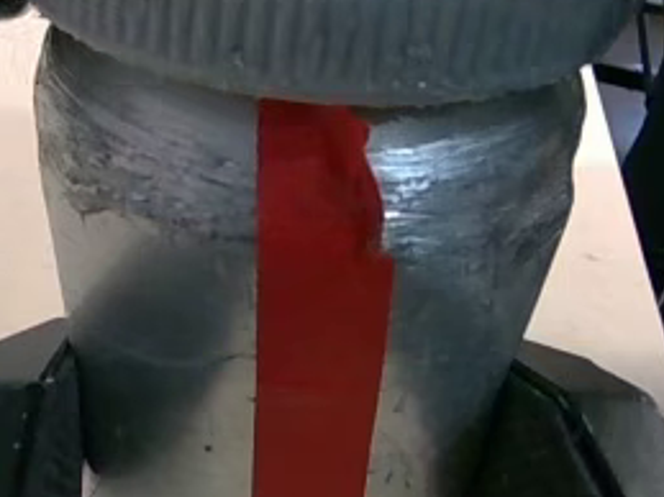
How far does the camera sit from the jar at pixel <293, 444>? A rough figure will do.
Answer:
About 8 cm.
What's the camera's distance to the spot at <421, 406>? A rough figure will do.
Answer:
About 8 cm.
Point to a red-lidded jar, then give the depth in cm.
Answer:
I can't spot any red-lidded jar.
